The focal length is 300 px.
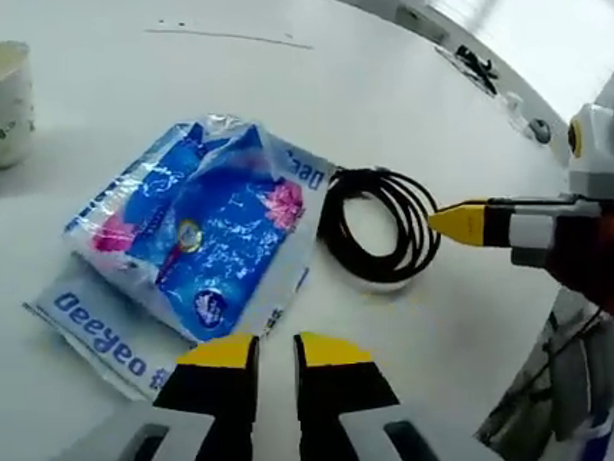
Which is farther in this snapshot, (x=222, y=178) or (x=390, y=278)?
(x=390, y=278)

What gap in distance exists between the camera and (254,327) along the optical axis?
16.6 centimetres

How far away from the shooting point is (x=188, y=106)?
254 mm

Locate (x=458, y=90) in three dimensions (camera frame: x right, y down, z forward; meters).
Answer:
(0.482, -0.413, 0.780)

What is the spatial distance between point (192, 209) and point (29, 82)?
154 mm

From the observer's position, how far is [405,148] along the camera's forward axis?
375 millimetres

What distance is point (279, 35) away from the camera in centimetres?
45.2

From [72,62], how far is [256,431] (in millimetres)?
387

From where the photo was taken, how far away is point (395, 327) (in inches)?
8.43

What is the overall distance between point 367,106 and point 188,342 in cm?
37.9

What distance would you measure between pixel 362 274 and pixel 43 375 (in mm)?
218

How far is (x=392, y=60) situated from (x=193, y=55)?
0.524m

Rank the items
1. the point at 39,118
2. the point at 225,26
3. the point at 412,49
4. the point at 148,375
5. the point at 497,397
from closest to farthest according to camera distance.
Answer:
1. the point at 148,375
2. the point at 39,118
3. the point at 497,397
4. the point at 225,26
5. the point at 412,49

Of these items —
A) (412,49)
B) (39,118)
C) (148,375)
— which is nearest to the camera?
(148,375)

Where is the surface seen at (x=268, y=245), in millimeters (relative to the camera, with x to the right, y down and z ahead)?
(-25, 10, 193)

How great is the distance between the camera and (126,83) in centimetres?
23.8

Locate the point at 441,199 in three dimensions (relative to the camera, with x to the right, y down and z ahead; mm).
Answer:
(164, -34, 341)

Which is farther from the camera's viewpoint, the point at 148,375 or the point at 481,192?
the point at 481,192

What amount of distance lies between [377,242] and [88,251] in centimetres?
21.4

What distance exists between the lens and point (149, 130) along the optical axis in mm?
218

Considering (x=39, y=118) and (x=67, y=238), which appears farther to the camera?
(x=39, y=118)

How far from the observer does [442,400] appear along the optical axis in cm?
19.2

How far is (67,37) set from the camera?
0.242 metres
